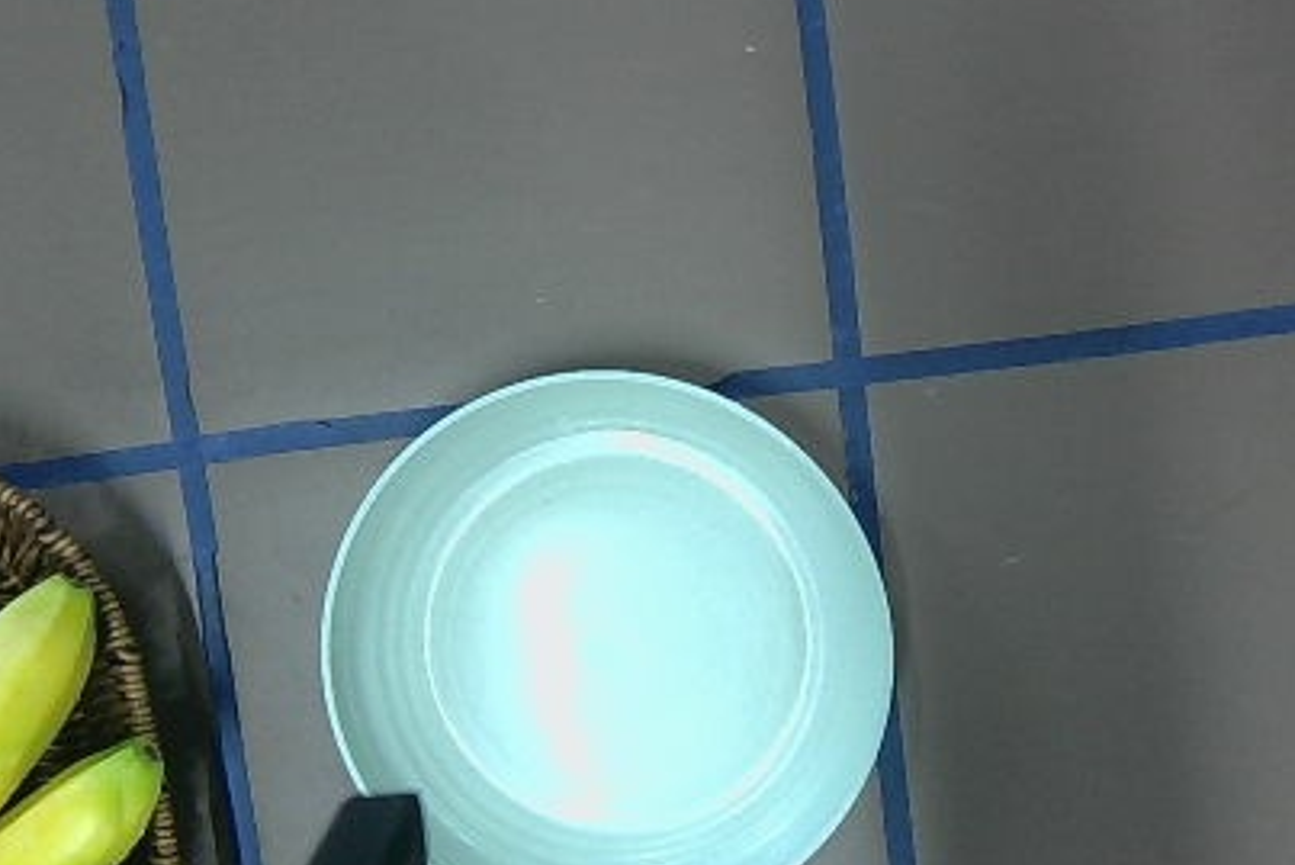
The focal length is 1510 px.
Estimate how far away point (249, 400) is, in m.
0.531
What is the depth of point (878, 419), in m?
0.528
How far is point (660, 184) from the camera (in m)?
0.521
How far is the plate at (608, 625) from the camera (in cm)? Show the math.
True size ≈ 19.6 cm
Edge pixels: (418, 439), (800, 864)
Size in the image = √((800 - 418)² + (864 - 439)²) = 571 px
Depth = focal length · true size / size in the image = 1510 · 19.6 / 571 = 51.8 cm
